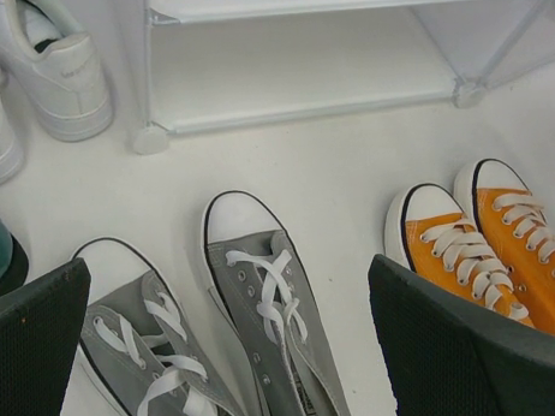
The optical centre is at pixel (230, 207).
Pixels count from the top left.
Question: hey, could you tell me where the sneaker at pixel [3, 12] is compared to the gripper's fingertips? i'd like x, y, z in meters, with the camera's axes being x forward, y left, z up.
Answer: (0.281, 0.208, 0.199)

